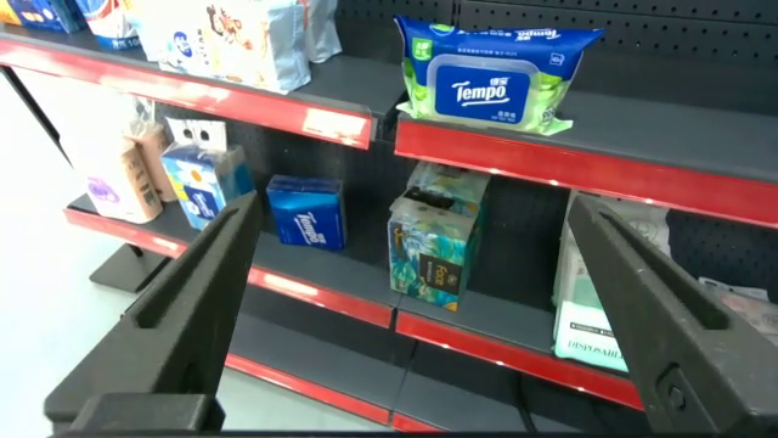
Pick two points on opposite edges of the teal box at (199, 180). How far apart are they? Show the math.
Actual span ≈ 17.1 cm
Opposite edges: (175, 192), (245, 160)
Apparent span = √((245 − 175)² + (192 − 160)²) = 77 px
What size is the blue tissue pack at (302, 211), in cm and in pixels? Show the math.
Actual span ≈ 15.1 cm
Opposite edges: (271, 209), (345, 215)
Apparent span = √((345 − 271)² + (215 − 209)²) = 74 px
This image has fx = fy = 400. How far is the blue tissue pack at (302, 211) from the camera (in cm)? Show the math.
Distance from the camera = focal length × actual span ÷ apparent span = 400 × 15.1 ÷ 74 = 81.6 cm
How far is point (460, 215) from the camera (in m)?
0.633
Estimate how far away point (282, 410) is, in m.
1.162
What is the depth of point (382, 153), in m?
0.885
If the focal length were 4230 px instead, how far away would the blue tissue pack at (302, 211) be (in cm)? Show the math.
Distance from the camera = focal length × actual span ÷ apparent span = 4230 × 15.1 ÷ 74 = 863.1 cm
